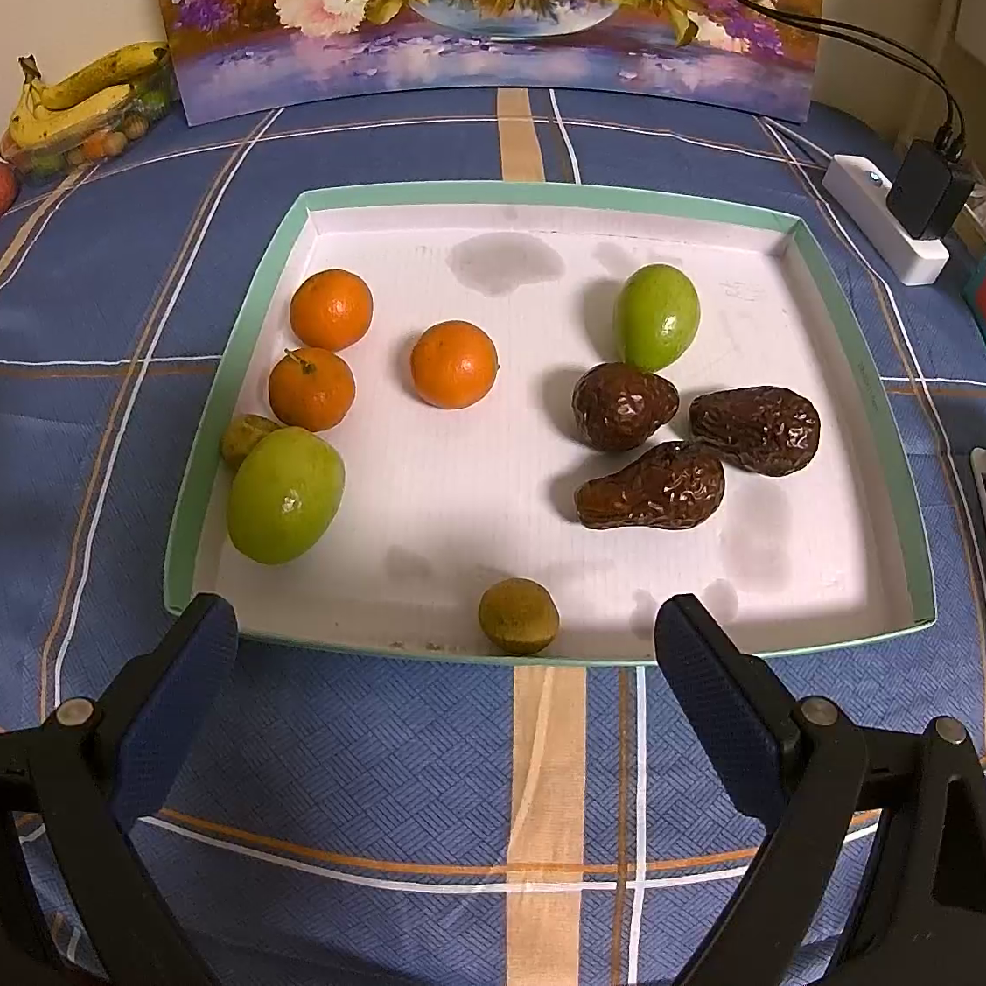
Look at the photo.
The large green fruit at <286, 490> has a width of 0.037 m.
Looking through the camera, the small olive-coloured fruit at <520, 616> is about 0.164 m away.
Taking depth into account, the small olive-coloured fruit at <520, 616> and the large green fruit at <286, 490> are 0.087 m apart.
From the viewpoint of this photo, the large green fruit at <286, 490> is 0.174 m away.
